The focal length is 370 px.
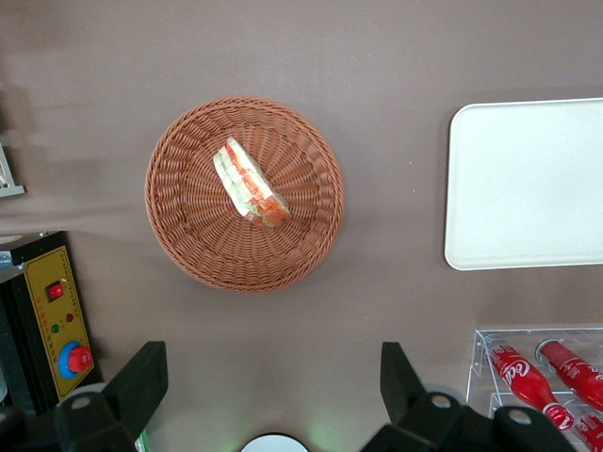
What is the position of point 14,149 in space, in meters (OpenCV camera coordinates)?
(-0.457, -0.129, 0.574)

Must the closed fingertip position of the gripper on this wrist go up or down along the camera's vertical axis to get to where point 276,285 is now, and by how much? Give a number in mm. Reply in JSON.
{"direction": "down", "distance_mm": 32}

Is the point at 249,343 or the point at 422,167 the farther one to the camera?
the point at 249,343

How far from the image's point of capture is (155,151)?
52.2cm

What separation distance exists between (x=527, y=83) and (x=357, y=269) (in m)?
0.386

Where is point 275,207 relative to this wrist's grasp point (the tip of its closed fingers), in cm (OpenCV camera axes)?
(-2.5, -8.3, 31.6)

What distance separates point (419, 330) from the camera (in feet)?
2.132

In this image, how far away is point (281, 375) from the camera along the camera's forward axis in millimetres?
673

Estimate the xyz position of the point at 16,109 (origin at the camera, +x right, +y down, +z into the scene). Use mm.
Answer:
(-442, -187, 560)

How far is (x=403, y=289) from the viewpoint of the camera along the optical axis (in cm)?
63.0

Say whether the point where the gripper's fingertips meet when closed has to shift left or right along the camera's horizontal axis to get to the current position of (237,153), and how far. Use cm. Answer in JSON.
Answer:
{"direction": "left", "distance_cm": 8.3}

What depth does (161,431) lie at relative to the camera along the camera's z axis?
70.5 cm

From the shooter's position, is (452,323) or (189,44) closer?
(189,44)

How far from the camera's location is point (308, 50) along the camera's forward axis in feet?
1.762

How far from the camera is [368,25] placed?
1.734ft

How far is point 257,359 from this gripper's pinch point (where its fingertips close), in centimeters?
53.8

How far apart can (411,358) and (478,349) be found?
120 millimetres

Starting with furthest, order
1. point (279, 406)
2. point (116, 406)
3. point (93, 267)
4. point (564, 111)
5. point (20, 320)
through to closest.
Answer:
point (279, 406) > point (93, 267) > point (564, 111) > point (20, 320) > point (116, 406)

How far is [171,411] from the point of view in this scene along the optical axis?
694mm

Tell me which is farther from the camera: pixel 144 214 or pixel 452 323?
pixel 452 323

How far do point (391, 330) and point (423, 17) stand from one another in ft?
1.646

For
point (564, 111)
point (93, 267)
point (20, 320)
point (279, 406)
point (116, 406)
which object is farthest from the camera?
point (279, 406)

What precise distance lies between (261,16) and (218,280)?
1.300 feet

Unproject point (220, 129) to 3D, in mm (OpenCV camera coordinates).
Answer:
(-126, -154, 553)

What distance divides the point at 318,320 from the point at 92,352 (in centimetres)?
41.6

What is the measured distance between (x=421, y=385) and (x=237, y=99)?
473mm

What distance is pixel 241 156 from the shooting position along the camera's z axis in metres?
0.521
